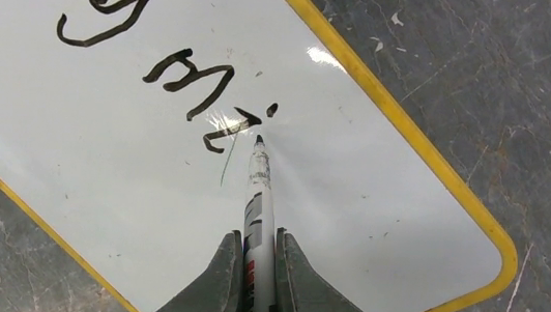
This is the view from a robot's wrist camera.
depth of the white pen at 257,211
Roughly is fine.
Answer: about 15 cm
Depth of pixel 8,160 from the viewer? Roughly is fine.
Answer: about 26 cm
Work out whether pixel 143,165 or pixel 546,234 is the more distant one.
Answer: pixel 546,234
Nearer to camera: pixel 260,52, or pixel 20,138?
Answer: pixel 260,52
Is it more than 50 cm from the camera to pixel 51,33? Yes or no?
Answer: no
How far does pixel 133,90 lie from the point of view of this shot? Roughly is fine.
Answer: about 21 cm
